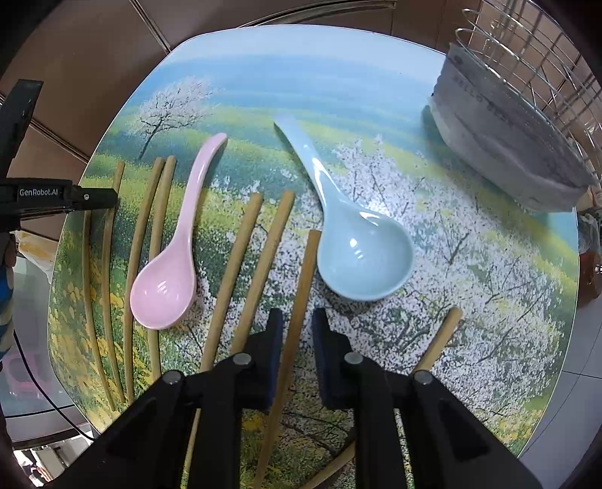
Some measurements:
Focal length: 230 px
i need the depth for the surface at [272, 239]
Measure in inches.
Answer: 5.4 in
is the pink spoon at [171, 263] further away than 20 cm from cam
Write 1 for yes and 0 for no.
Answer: 0
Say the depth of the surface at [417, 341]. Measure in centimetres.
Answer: 11.8 cm
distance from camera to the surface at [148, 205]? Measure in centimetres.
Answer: 16.1 cm
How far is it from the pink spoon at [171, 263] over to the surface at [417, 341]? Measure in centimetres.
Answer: 16.0 cm
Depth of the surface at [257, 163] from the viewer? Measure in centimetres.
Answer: 15.3 cm
